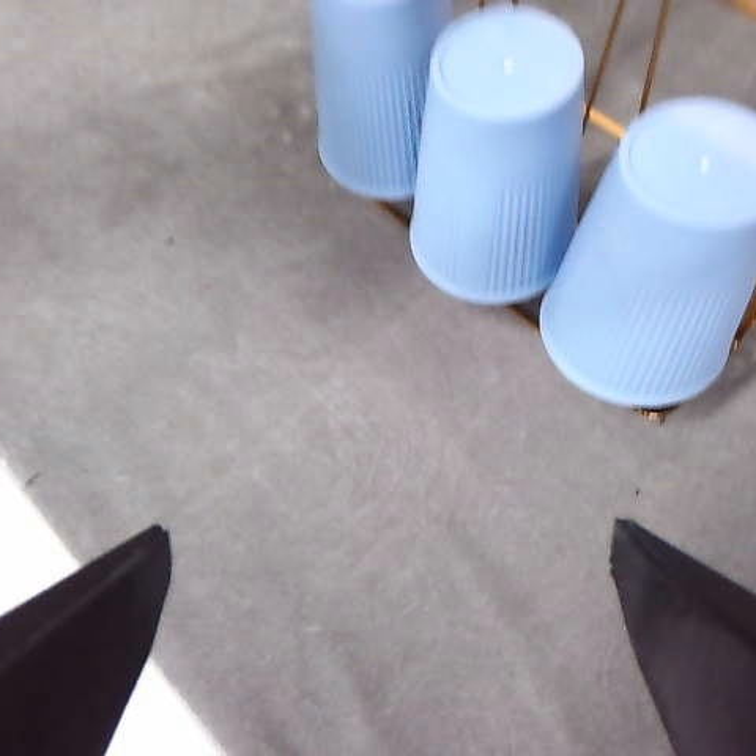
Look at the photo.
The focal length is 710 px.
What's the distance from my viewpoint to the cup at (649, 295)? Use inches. 10.0
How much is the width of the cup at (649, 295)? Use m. 0.065
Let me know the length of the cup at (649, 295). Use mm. 121
